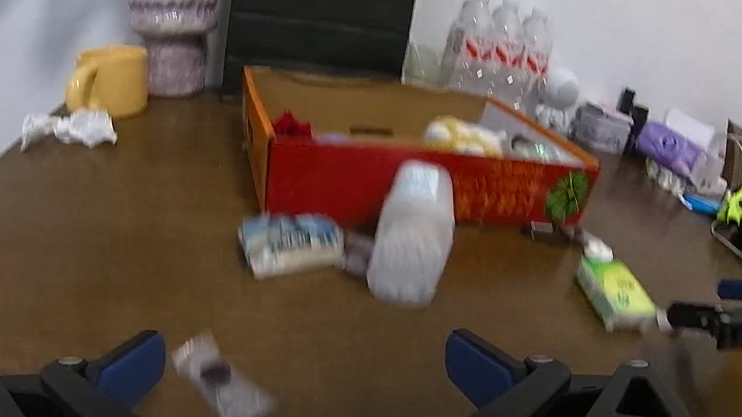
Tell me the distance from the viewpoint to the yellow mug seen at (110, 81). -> 472 millimeters.
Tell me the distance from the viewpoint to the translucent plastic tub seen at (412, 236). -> 245 millimeters.
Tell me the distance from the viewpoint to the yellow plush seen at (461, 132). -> 417 millimeters.
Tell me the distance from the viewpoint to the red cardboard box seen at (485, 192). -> 343 millimeters.
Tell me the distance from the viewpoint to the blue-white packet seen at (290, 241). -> 280 millimeters.
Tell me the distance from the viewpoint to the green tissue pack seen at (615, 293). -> 267 millimeters.
